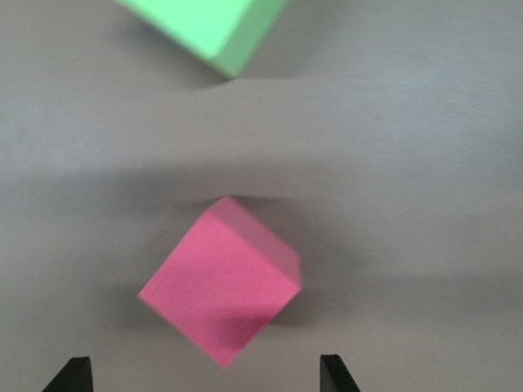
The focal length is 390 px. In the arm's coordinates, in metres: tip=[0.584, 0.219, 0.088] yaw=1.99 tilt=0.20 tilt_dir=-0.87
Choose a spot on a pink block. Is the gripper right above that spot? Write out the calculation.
Pink block: at (231, 274)
Going straight down, the gripper lands at: (223, 326)
Offset right in the picture ≈ 0.005 m
Offset up in the picture ≈ 0.028 m
Picture right, in the arm's axes = (cos(yaw), sin(yaw)) = (cos(1.99), sin(1.99)) = (-0.407, 0.913)
Picture up, in the arm's axes = (-sin(yaw), cos(yaw)) = (-0.913, -0.407)
Move = offset right · picture right + offset up · picture up = 0.005 · (-0.407, 0.913) + 0.028 · (-0.913, -0.407) = (-0.028, -0.007) m
Target = tip + move = (0.584, 0.219) + (-0.028, -0.007) = (0.556, 0.212) m
Distance to move = √((-0.028)² + (-0.007)²) = 0.029 m
Lined up (within 0.02 m)? 0.029 ≥ 0.02, so no
